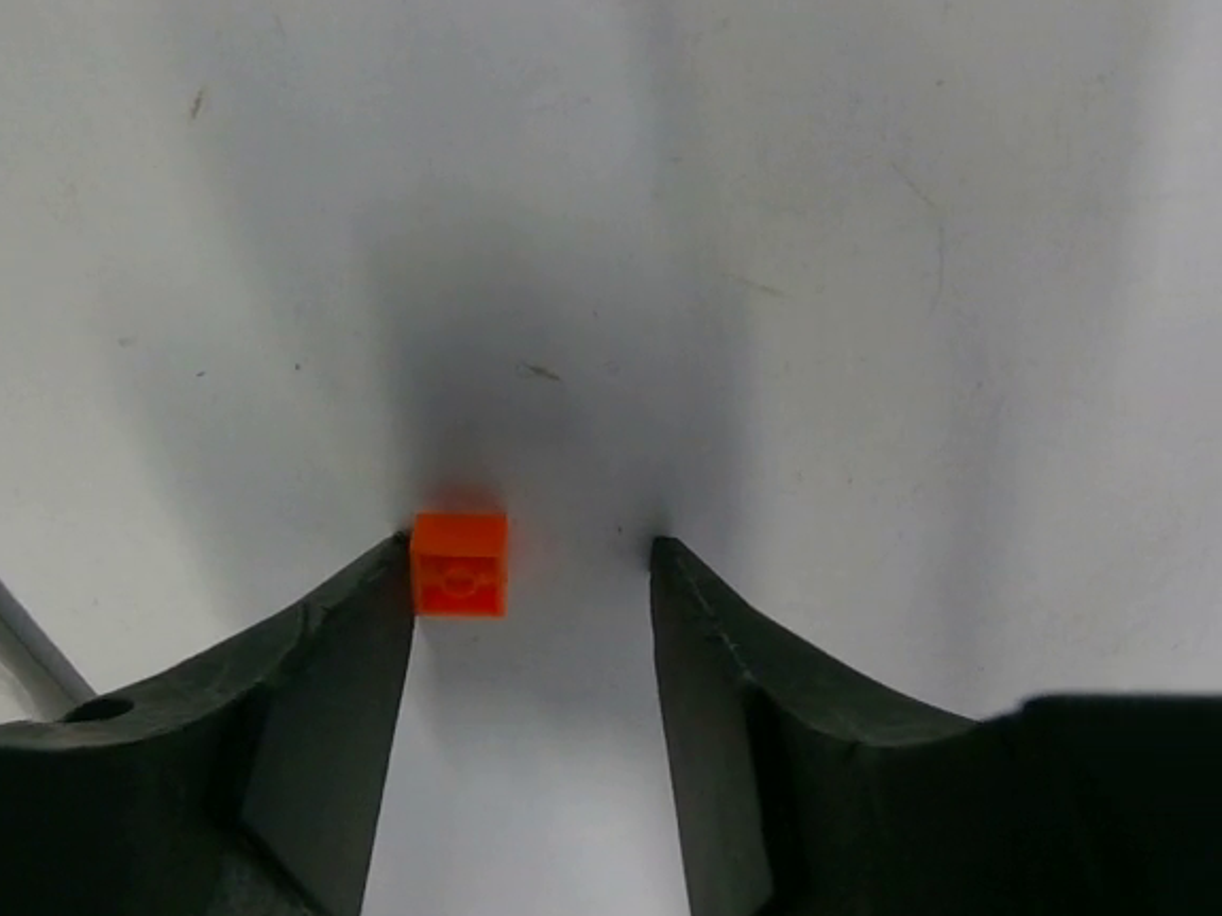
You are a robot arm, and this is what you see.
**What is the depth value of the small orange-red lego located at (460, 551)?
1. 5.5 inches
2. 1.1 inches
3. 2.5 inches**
1

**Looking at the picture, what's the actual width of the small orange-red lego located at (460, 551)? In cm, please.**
1.6 centimeters.

